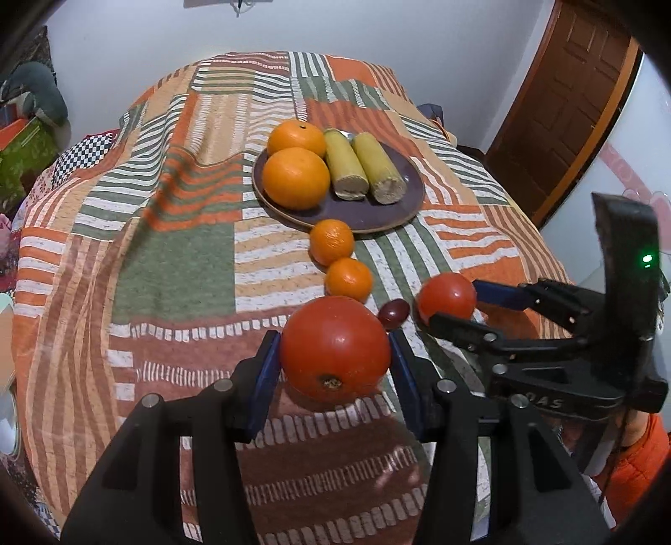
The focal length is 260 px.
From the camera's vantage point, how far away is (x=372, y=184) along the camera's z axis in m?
0.252

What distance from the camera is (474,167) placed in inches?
15.70

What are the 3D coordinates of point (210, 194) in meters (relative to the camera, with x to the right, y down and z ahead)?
(-0.133, -0.080, 0.240)

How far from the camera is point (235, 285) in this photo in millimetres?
185

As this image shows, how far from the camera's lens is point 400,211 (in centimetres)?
25.2

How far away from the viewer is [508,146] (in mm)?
1582

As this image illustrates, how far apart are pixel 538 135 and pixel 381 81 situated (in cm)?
168.6

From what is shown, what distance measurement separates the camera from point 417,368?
86 millimetres

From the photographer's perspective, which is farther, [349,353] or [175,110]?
[175,110]

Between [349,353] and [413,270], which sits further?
[413,270]

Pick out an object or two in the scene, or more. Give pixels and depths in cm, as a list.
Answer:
- striped patchwork cloth (167, 268): 18.1 cm
- big round red tomato (334, 348): 9.3 cm

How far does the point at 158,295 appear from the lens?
0.163 m

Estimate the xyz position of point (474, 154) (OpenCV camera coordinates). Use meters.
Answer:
(1.227, -1.041, 1.905)

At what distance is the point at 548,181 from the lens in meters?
1.327

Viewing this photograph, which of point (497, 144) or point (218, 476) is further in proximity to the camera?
point (497, 144)

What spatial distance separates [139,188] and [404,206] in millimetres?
307

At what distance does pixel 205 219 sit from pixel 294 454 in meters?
0.211

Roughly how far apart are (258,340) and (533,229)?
0.401m
